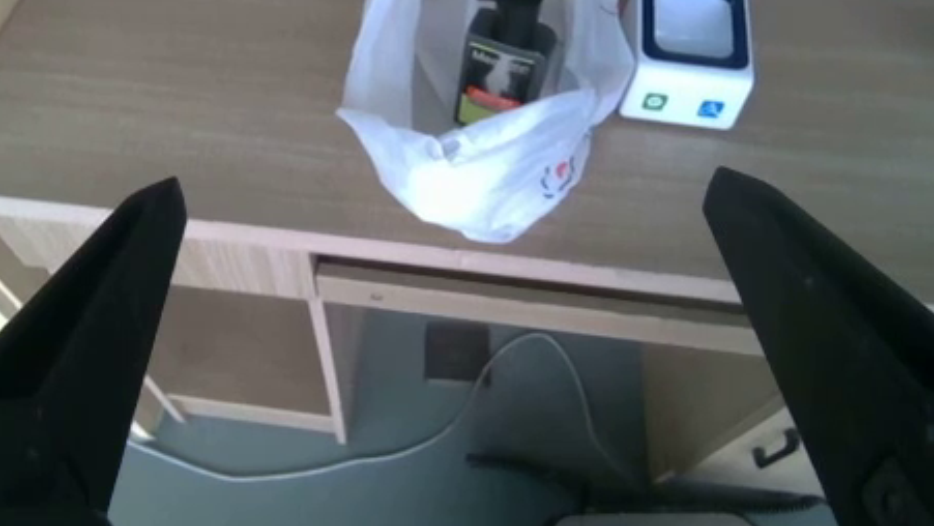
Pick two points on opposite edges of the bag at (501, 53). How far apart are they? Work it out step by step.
Actual size ≈ 20.3 cm
Opposite edges: (368, 0), (617, 101)
Size in the image = √((617 - 368)² + (101 - 0)²) = 269 px
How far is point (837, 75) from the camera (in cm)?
62.0
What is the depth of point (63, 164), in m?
0.55
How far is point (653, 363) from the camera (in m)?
1.14
